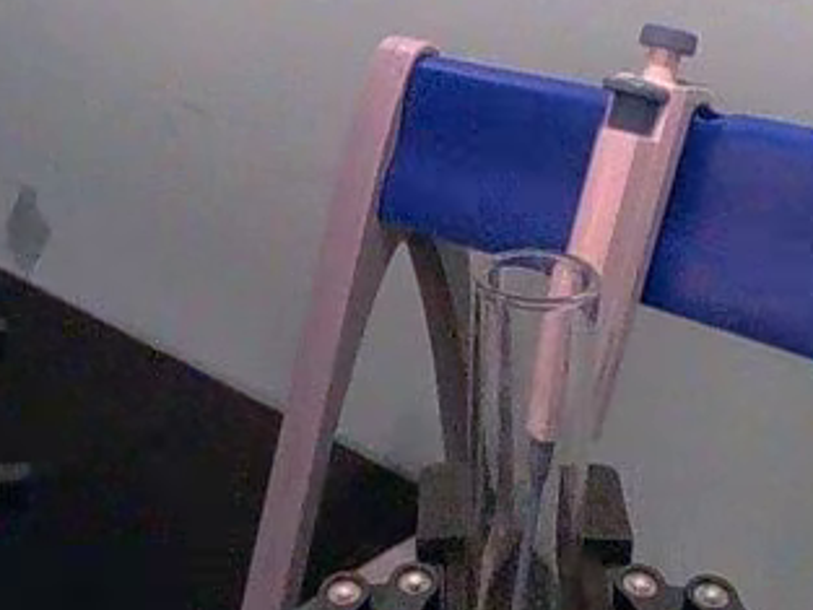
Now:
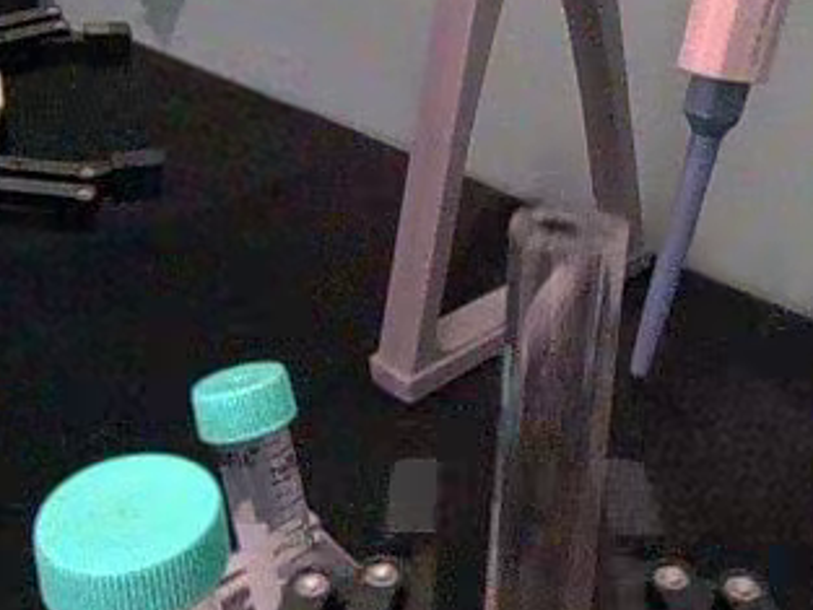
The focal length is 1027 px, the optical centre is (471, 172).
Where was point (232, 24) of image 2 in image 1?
[100, 261]
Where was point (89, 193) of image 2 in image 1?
out of view
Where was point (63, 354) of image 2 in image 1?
out of view
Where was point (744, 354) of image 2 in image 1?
out of view
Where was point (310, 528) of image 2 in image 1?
out of view
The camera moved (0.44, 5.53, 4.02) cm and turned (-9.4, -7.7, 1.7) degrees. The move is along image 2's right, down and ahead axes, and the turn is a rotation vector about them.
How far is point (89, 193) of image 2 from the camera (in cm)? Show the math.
Match in image 1: out of view, so can't triangulate
Depth ≈ 34.4 cm
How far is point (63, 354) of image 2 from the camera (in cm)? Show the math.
Match in image 1: out of view, so can't triangulate
Depth ≈ 45.0 cm
